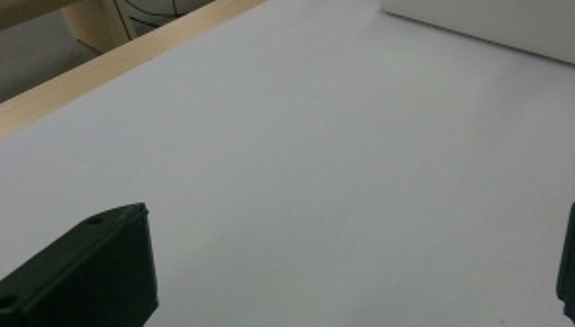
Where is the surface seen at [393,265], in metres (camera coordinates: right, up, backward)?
(0.055, -0.053, -0.213)

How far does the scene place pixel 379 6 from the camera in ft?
1.462

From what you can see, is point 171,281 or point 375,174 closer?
point 171,281

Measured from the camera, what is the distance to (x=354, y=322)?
0.193m

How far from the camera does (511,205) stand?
0.232 meters

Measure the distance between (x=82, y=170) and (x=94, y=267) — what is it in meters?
0.251

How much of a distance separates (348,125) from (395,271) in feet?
0.409

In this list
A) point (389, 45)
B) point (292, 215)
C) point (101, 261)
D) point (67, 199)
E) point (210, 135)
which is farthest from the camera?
point (389, 45)

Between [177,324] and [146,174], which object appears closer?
[177,324]

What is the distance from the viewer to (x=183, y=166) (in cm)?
29.2

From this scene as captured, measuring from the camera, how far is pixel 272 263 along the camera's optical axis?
224mm

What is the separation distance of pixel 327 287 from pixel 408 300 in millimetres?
41

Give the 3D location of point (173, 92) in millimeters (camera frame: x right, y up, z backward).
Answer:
(-94, 58, -363)

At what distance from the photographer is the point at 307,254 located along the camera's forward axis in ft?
0.741

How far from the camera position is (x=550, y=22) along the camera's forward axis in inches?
12.14

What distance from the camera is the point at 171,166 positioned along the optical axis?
0.293 meters

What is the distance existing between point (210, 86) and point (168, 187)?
0.119 metres

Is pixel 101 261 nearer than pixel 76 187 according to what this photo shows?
Yes

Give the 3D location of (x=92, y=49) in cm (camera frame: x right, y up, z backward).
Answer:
(-87.5, 51.0, -200.6)

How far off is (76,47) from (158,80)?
1925 millimetres

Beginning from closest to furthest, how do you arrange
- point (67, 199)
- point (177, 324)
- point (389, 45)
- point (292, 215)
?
point (177, 324) < point (292, 215) < point (67, 199) < point (389, 45)

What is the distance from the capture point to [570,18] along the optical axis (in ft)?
0.977

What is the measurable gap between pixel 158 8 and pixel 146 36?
1807mm
